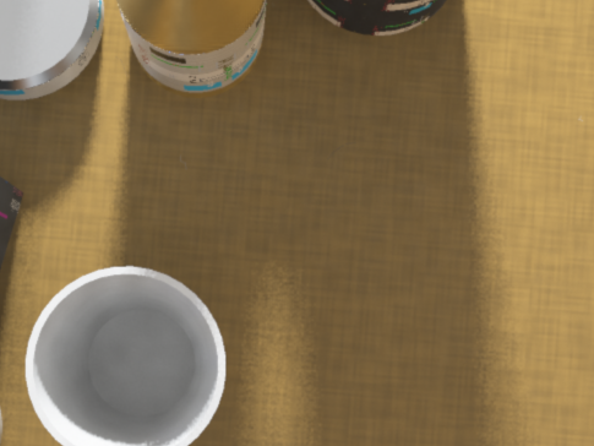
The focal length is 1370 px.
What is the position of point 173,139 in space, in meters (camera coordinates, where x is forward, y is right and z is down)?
(0.673, -0.061, -0.041)

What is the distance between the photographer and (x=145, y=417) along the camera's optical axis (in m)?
0.653

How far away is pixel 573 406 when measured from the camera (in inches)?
26.41

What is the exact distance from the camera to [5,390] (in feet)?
2.161

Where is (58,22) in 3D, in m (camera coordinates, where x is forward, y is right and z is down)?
(0.640, -0.112, -0.094)

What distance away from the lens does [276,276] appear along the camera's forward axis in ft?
2.196

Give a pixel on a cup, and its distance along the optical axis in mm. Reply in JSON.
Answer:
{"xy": [125, 366], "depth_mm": 658}

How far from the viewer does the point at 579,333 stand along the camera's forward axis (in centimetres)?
67.4

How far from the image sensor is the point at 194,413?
1.932 feet

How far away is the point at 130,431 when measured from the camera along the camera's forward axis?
61.6cm

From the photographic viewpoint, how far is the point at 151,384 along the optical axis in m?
0.658
